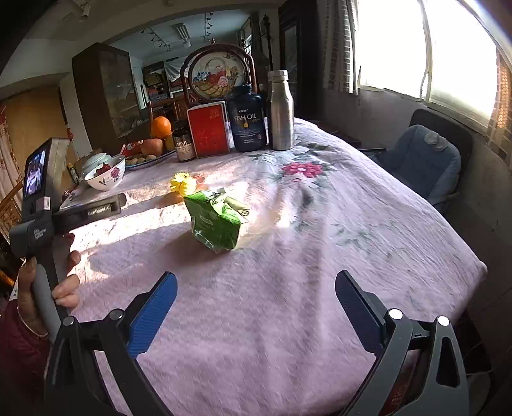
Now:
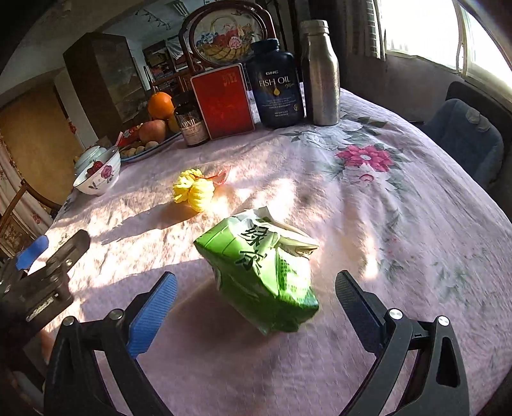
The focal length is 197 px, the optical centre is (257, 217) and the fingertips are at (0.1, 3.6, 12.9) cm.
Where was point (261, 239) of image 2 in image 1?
[217, 196]
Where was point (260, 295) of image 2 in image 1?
[213, 220]
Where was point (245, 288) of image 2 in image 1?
[205, 219]
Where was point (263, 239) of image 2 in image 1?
[218, 196]
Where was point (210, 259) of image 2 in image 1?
[189, 205]
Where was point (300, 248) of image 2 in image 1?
[239, 208]
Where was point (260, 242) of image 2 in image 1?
[216, 197]
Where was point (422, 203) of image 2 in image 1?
[336, 194]
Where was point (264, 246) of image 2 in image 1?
[217, 198]
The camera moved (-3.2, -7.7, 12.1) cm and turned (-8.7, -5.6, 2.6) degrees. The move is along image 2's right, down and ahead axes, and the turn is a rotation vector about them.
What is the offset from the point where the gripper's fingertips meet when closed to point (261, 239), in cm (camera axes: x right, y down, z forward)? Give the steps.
Match in image 1: (217, 196)
Lens distortion: small
With the camera's turn undone = (217, 196) rotated by (8.7, 5.6, -2.6) degrees = (234, 167)
Disparity in y = 167 - 239 = -72 px
Pixels from centre = 167 - 217 = -50 px
Depth = (focal length × move down - pixels from centre × move ahead) / disparity = (197 × (-7.7) - (-50) × 12.1) / (-72) = (-1516.9 - (-605)) / (-72) = -911.9 / (-72) = 12.7 cm
Right of the camera = (x - centre x) × depth / focal length = (261 - 257) × 12.7 / 197 = 0.3 cm
Down from the camera = (y - centre y) × depth / focal length = (239 - 217) × 12.7 / 197 = 1.4 cm
Offset = (right, down, depth) - fingertips = (0.3, 1.4, 12.7) - (0.1, 3.6, 12.9) = (0.2, -2.2, -0.2) cm
Between the fingers? no
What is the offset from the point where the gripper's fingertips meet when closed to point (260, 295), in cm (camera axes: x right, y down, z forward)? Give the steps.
Match in image 1: (213, 220)
Lens distortion: small
With the camera's turn undone = (213, 220) rotated by (8.7, 5.6, -2.6) degrees = (232, 192)
Disparity in y = 192 - 295 = -103 px
Pixels from centre = 192 - 217 = -25 px
Depth = (focal length × move down - pixels from centre × move ahead) / disparity = (197 × (-7.7) - (-25) × 12.1) / (-103) = (-1516.9 - (-302.5)) / (-103) = -1214.4 / (-103) = 11.8 cm
Right of the camera ≈ 0.2 cm
Down from the camera ≈ 4.9 cm
Offset = (right, down, depth) - fingertips = (0.2, 4.9, 11.8) - (0.1, 3.6, 12.9) = (0.1, 1.3, -1.1) cm
Between the fingers? yes
